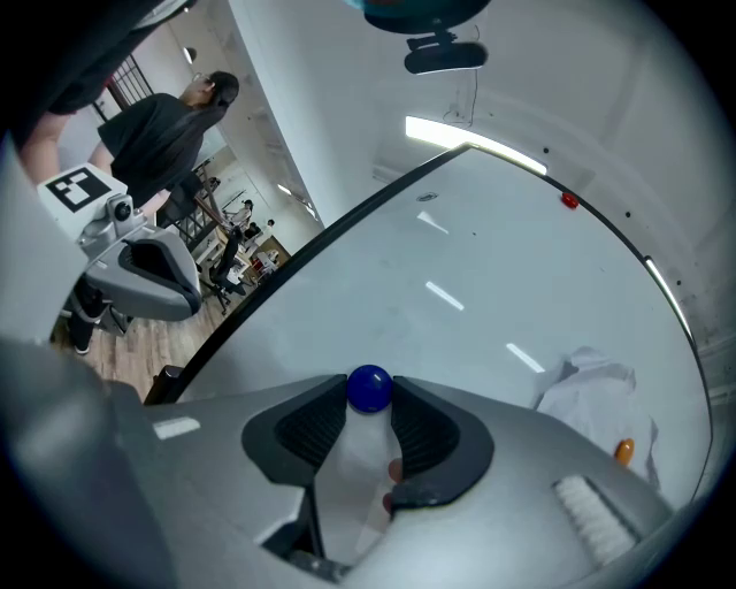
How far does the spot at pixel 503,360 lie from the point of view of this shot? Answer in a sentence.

The image puts the spot at pixel 503,360 at a depth of 3.8 inches.

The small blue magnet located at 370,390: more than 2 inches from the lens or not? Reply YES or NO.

YES

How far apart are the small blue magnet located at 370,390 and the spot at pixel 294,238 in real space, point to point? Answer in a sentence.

A string stretched from the small blue magnet located at 370,390 to the spot at pixel 294,238 would measure 214.3 inches.

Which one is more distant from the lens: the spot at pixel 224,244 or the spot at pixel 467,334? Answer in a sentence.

Comparing the spot at pixel 224,244 with the spot at pixel 467,334, the object at greater depth is the spot at pixel 224,244.

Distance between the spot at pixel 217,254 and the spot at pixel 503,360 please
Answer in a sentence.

distance from the spot at pixel 217,254 to the spot at pixel 503,360 is roughly 126.0 inches

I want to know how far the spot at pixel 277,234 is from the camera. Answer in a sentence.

In camera coordinates, the spot at pixel 277,234 has a depth of 179.9 inches.

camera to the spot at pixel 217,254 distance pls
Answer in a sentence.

Relative to the camera, the spot at pixel 217,254 sits at a depth of 83.6 inches.

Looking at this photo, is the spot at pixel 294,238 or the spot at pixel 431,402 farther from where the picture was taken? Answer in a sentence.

When the spot at pixel 294,238 and the spot at pixel 431,402 are compared by camera distance, the farther is the spot at pixel 294,238.

